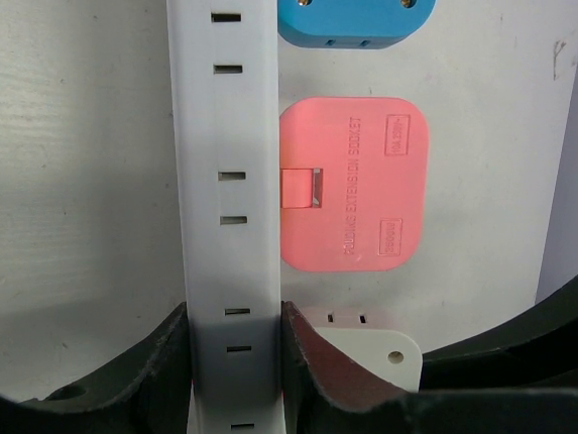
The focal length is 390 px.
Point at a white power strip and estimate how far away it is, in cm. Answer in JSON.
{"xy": [222, 36], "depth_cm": 10.9}
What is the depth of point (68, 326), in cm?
15.8
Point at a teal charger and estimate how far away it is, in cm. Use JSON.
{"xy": [346, 22], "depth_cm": 13.7}
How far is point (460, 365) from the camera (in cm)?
16.3
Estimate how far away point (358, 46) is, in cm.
14.9
